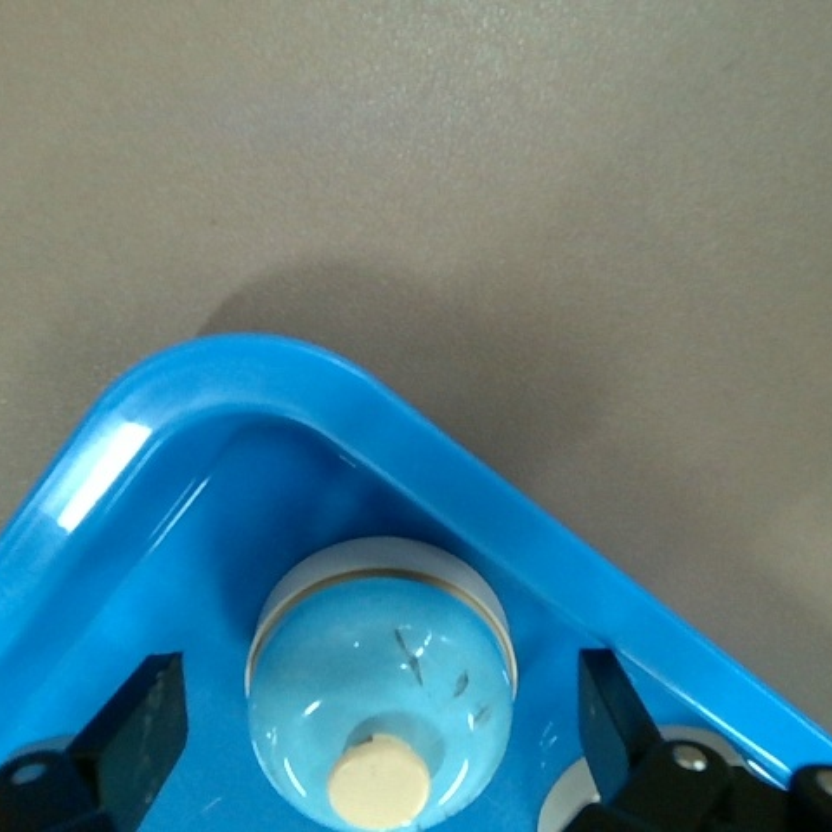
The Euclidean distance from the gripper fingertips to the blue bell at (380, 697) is four centimetres.
